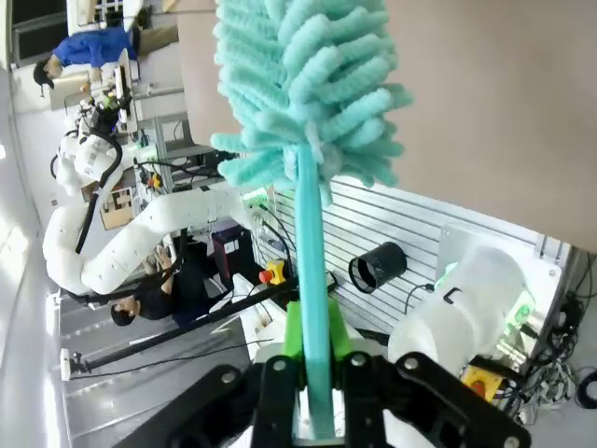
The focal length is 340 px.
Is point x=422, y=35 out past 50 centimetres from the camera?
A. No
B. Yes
A. No
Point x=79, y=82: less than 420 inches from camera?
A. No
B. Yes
B. Yes
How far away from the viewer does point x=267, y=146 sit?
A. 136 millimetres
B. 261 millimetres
A. 136 millimetres
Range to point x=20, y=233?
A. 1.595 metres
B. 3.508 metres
B. 3.508 metres
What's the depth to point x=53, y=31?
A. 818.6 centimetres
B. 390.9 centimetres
B. 390.9 centimetres
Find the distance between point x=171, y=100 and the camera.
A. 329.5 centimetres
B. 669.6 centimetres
A. 329.5 centimetres
